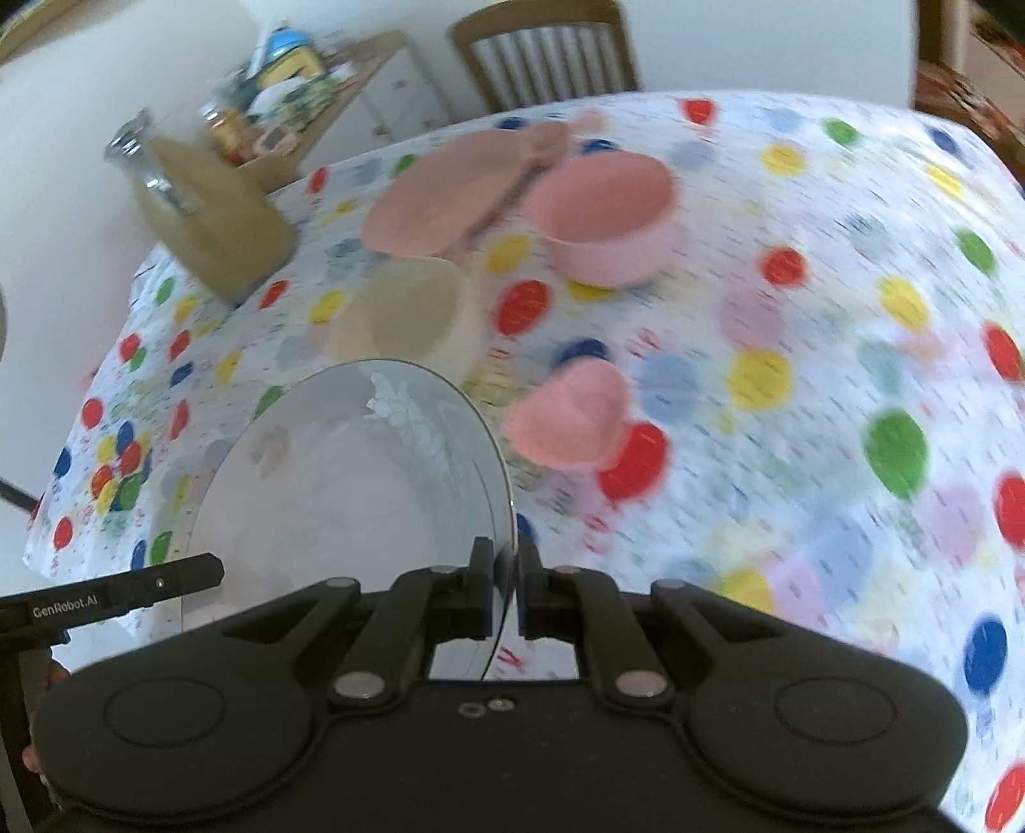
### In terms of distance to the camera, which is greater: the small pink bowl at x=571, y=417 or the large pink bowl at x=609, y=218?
The large pink bowl.

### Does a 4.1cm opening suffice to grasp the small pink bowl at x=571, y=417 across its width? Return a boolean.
False

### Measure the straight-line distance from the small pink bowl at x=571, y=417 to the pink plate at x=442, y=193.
31.8cm.

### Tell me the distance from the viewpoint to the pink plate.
46.4cm.

